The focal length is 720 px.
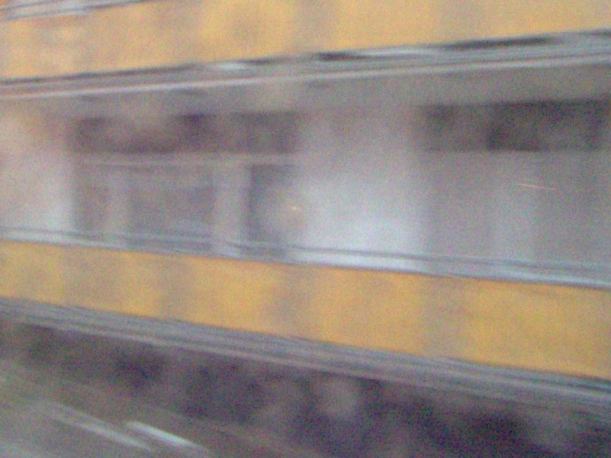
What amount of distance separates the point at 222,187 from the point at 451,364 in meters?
4.26

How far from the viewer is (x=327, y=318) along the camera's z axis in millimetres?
7284

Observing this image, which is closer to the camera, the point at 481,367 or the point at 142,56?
the point at 481,367

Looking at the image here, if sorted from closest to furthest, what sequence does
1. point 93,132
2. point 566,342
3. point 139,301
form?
point 566,342 → point 139,301 → point 93,132

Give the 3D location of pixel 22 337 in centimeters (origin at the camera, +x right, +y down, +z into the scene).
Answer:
(-444, 163, 1082)

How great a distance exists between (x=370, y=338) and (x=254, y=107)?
3428mm

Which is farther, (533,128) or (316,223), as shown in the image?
(316,223)

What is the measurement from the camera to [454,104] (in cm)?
836

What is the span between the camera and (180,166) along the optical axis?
33.6ft

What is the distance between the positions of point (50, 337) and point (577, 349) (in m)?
7.48

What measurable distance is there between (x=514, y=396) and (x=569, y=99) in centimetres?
311

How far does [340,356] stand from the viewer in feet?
23.8

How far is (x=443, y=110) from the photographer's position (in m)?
8.42

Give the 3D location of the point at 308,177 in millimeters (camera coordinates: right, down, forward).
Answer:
(20, -615, 9081)

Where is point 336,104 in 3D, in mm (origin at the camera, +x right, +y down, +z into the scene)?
(345, -1440, 8821)

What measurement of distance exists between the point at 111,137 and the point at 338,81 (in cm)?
421

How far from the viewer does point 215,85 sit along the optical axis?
7941mm

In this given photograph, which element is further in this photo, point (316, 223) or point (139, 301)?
point (316, 223)

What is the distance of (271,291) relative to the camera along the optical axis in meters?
7.52

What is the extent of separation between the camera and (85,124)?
10.4m

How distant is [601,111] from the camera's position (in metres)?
7.84

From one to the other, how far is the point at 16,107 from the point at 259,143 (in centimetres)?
358

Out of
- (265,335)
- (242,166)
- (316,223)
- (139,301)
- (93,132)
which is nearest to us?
(265,335)
